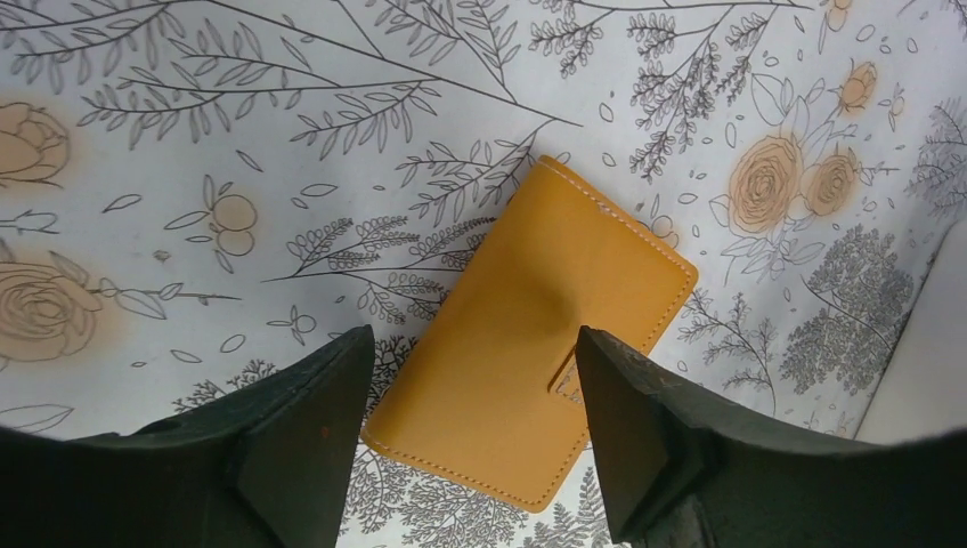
In gripper-forward terms, how far away is the floral cloth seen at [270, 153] from the tips in inches? A rough figure will do.
About 1 inch
The floral cloth, relative to the gripper: left side or right side?
Left
Report the depth value at the card holder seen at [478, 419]. I need it in inches. A rough figure will do.
About 6 inches
